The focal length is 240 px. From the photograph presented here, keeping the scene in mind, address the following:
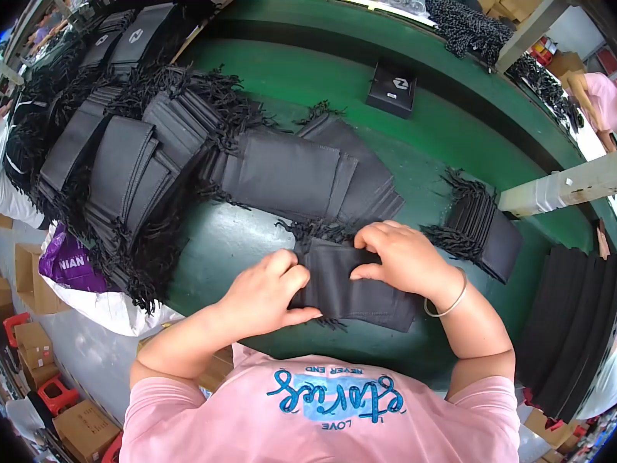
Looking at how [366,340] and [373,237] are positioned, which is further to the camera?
[366,340]

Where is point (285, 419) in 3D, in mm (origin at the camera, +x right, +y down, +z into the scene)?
(-24, 189, 182)

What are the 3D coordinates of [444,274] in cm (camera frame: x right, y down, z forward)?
(16.3, 5.2, 24.7)

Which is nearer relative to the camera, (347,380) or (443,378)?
(347,380)

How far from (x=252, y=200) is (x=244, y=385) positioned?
0.238 meters

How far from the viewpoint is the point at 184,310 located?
343mm

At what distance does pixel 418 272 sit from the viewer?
253mm

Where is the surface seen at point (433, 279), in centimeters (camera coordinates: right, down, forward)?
(14.7, 5.8, 24.8)

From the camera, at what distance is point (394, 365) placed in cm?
32.8

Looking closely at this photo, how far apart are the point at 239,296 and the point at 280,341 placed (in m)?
0.119

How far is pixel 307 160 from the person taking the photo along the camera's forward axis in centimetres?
31.4

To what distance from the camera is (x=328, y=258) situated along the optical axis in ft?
1.028

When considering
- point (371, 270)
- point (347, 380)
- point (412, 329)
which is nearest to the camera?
point (347, 380)

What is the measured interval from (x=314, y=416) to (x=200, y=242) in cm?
29.6

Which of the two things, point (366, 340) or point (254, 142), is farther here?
point (366, 340)

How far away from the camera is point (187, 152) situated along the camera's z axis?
0.265 meters

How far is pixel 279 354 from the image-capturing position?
0.337m

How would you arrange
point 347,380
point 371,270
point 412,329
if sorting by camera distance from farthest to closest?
point 412,329
point 371,270
point 347,380

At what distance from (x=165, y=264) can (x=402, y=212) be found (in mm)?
386

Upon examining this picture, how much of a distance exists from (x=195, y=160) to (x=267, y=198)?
11.4 cm

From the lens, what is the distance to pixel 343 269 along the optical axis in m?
0.317

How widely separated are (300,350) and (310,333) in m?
0.034

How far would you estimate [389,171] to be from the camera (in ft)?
1.148
